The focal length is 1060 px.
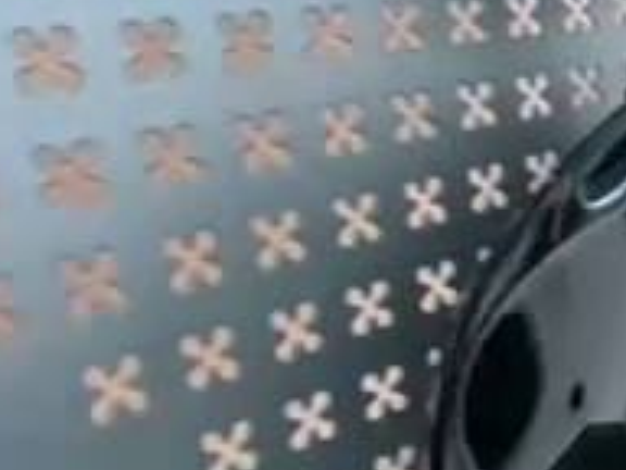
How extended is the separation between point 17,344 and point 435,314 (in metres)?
0.05

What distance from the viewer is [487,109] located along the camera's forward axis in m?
0.14

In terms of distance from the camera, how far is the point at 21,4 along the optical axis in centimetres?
11.2

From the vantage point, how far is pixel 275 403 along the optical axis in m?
0.13

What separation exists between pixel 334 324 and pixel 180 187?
0.03 metres

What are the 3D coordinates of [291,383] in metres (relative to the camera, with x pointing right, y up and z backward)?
(-0.002, -0.018, -0.129)

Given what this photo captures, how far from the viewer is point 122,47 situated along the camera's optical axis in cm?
11.7

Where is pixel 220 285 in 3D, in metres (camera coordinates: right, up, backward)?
(-0.010, -0.006, -0.124)

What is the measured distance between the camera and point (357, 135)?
0.13m

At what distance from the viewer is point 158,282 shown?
0.393ft

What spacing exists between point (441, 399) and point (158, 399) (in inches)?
1.52

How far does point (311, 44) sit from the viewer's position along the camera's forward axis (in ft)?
0.42

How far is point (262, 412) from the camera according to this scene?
5.01 inches

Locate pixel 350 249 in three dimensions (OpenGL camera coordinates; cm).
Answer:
(0.5, -0.2, -13.3)

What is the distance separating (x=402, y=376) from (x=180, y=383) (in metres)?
0.03

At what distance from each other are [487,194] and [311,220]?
29 mm

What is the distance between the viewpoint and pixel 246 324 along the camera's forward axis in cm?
12.6
